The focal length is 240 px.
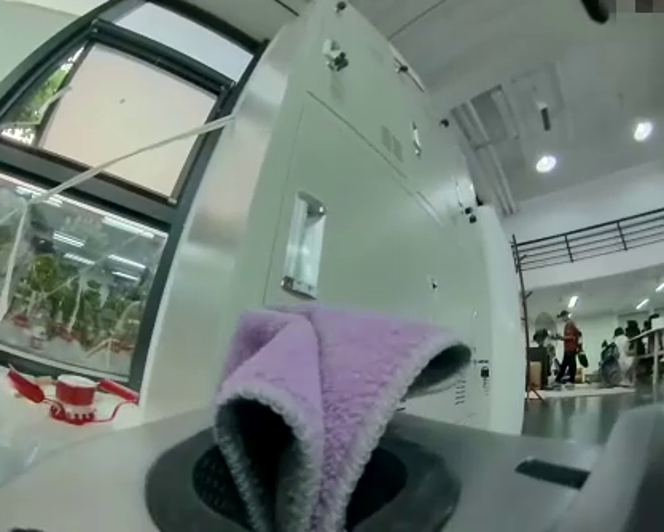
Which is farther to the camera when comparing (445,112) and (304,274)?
(445,112)

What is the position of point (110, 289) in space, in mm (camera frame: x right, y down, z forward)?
(-760, 71, 618)

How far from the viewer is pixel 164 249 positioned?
27.84 inches

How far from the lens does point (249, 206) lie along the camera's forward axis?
19.7 cm

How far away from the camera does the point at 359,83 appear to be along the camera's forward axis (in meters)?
0.438

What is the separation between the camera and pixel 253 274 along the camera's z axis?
0.610ft

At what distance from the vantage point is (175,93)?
0.881 metres

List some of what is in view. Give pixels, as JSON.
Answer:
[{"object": "cloth", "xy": [324, 400]}]

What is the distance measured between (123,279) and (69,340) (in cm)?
29.1

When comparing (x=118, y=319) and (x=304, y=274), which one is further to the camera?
(x=118, y=319)

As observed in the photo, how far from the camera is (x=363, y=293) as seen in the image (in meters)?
0.281

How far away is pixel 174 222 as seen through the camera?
750mm

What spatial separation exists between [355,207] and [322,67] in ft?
0.897

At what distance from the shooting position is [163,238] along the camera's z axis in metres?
0.775

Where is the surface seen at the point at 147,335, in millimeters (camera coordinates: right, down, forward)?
(-578, 218, 601)

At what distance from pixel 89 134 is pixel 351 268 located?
1.101 meters

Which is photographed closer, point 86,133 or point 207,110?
point 86,133

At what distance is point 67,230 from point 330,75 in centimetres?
94.5
